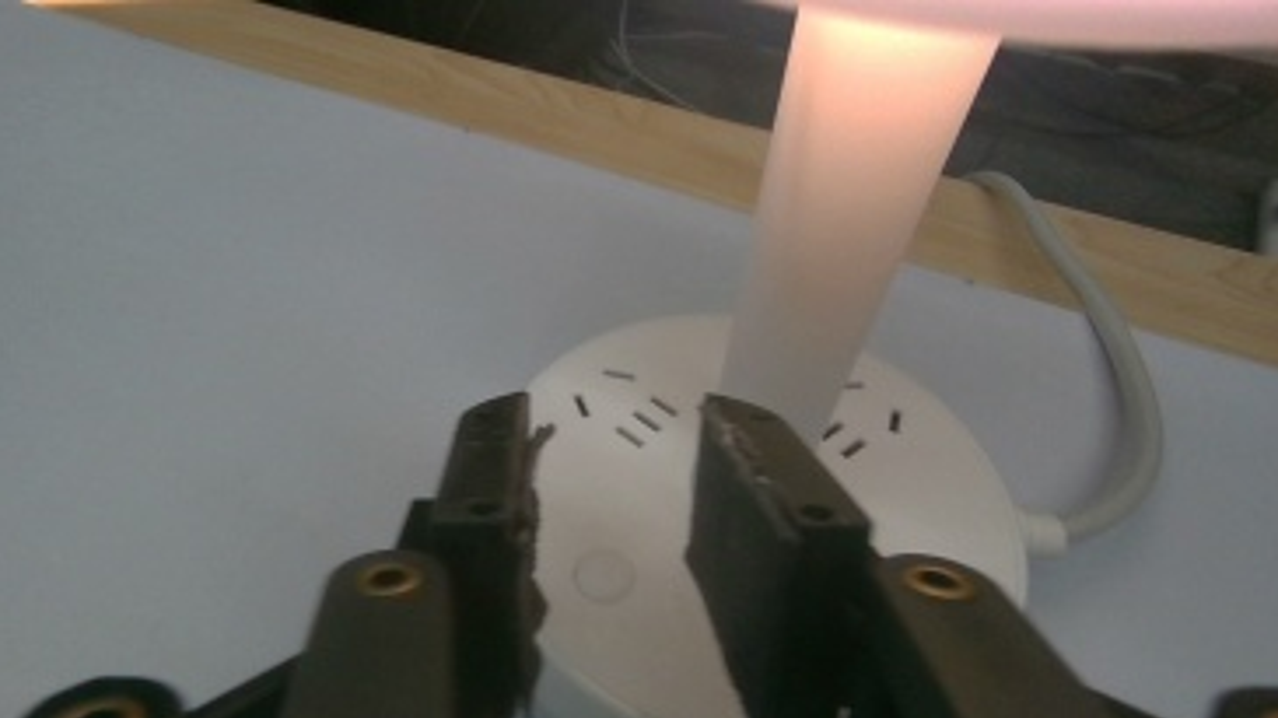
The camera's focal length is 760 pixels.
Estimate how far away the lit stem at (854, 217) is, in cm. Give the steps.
True size ~ 2.2 cm
Endpoints: (763, 177), (907, 241)
Apparent size = sqrt((907 - 763)**2 + (241 - 177)**2) = 158 px
Distance = focal length * true size / apparent size = 760 * 2.2 / 158 = 10.6 cm
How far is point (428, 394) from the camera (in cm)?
22.5
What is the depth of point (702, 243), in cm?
27.1
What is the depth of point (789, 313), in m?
0.117
